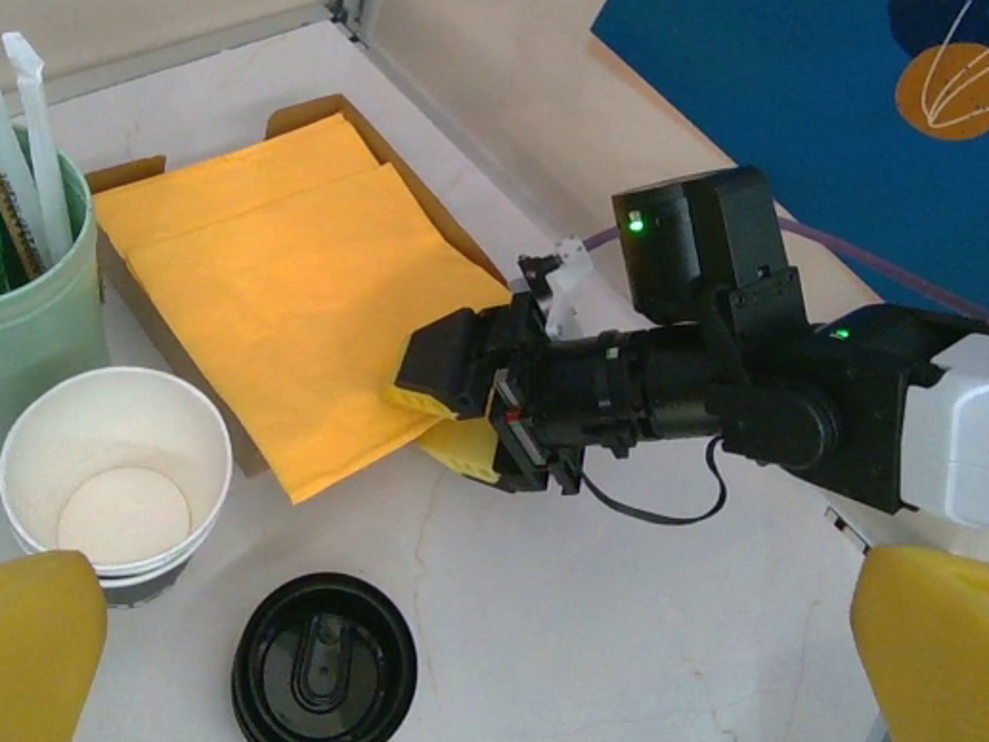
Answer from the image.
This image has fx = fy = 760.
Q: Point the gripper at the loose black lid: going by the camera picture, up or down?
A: down
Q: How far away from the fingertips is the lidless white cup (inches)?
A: 13.4 inches
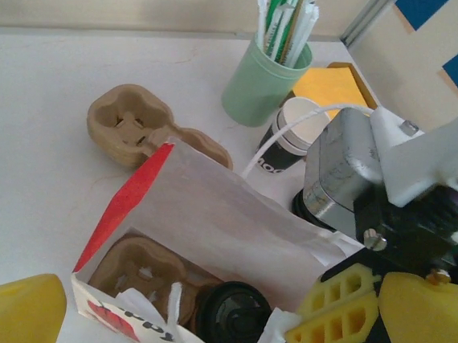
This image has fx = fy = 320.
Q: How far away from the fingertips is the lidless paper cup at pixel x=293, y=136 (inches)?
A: 15.6 inches
